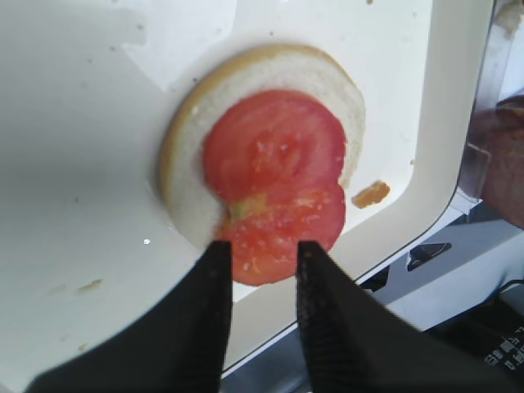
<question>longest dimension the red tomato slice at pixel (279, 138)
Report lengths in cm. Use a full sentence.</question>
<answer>The estimate for the length of the red tomato slice at pixel (279, 138) is 5cm.</answer>
